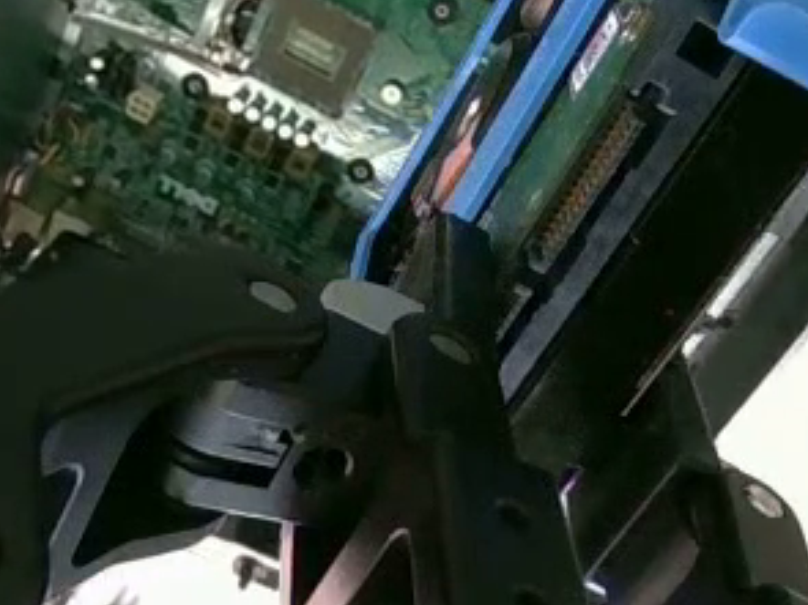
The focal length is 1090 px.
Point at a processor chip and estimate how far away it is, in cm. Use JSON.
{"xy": [310, 53], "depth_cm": 42.8}
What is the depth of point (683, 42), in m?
0.125
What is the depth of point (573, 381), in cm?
14.2
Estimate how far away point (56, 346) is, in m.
0.089
